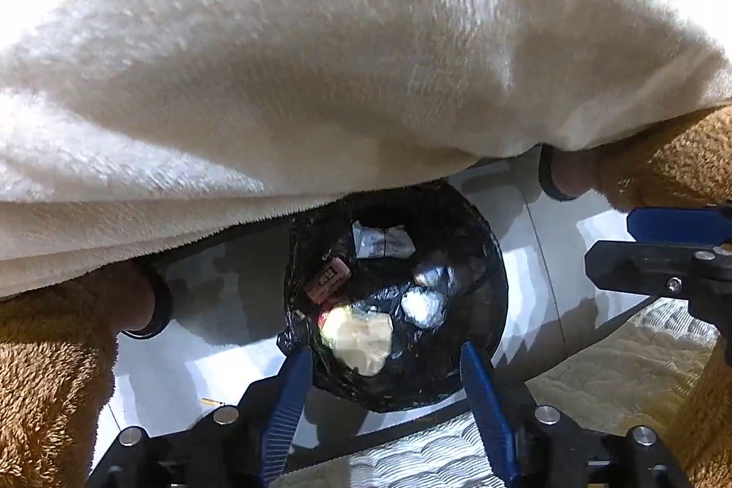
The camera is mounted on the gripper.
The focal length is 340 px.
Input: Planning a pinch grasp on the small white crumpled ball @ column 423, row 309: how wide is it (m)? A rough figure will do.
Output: approximately 0.06 m
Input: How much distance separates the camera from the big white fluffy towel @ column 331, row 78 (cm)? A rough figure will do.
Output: approximately 7 cm
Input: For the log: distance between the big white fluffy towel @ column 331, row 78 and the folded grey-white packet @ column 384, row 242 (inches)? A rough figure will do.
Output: approximately 15 in
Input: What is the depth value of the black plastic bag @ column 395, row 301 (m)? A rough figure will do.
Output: approximately 0.47 m
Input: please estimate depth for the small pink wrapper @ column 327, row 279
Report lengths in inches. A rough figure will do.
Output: approximately 17 in
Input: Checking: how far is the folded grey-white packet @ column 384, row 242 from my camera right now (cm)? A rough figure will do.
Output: approximately 46 cm
